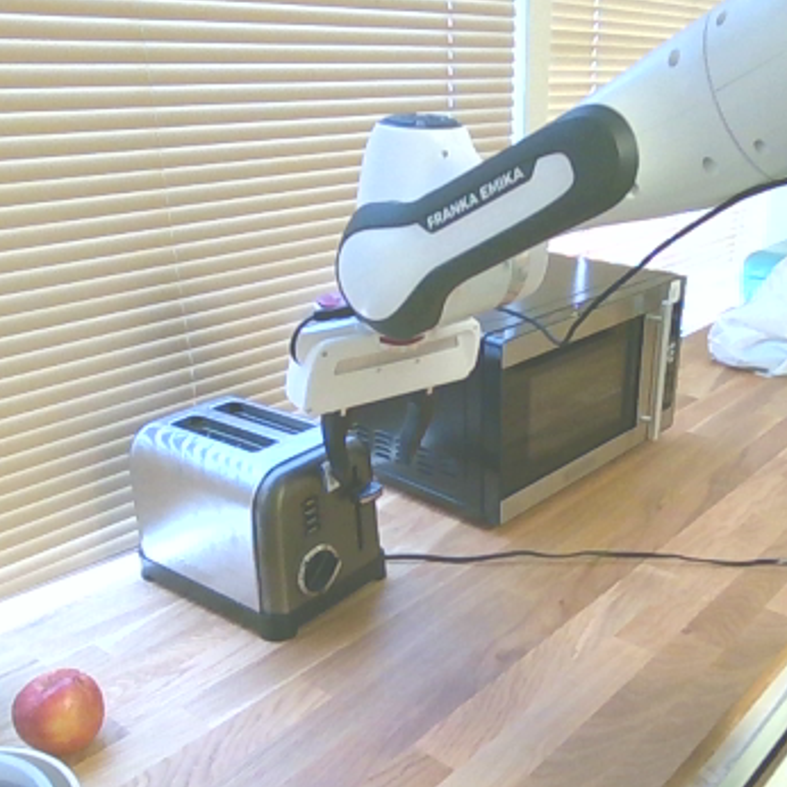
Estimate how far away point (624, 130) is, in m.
0.535
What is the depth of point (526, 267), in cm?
71.6
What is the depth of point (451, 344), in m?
0.890
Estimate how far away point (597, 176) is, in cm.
54.0
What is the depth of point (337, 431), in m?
0.868
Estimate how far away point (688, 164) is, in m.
0.535
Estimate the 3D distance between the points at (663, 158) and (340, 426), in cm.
42.5
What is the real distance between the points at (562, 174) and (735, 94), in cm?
10.5
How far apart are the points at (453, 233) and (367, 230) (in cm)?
7.4
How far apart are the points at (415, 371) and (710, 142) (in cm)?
40.9
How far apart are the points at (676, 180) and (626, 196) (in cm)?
3.0
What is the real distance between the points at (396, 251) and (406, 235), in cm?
1.3
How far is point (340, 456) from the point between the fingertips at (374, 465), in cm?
6.2
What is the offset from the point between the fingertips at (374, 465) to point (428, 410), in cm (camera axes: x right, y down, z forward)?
5.7, -5.5, -1.3
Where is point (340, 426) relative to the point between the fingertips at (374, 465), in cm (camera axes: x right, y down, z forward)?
-2.4, -3.2, -7.9
